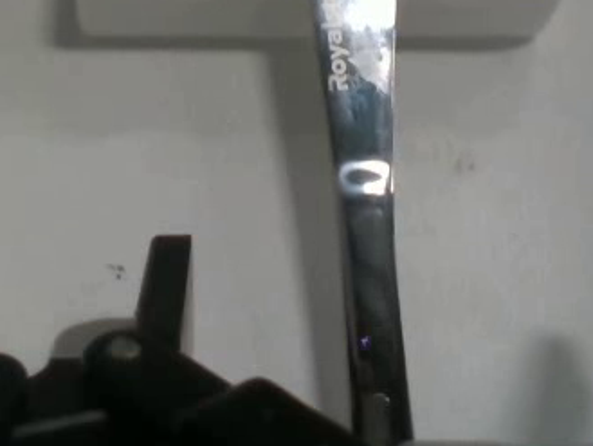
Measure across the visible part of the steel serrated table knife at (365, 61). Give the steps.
True span ~ 1.5 cm
Endpoints: (320, 66), (394, 58)
Span in the image = sqrt((394 - 320)**2 + (66 - 58)**2) = 74 px
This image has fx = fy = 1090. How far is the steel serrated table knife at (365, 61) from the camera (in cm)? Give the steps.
Distance from the camera = focal length * true span / span in the image = 1090 * 1.5 / 74 = 22.1 cm
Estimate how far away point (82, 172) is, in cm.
22.0
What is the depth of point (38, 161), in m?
0.221
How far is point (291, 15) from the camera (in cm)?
22.9
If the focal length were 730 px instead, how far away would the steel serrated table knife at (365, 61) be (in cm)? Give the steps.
Distance from the camera = focal length * true span / span in the image = 730 * 1.5 / 74 = 14.8 cm
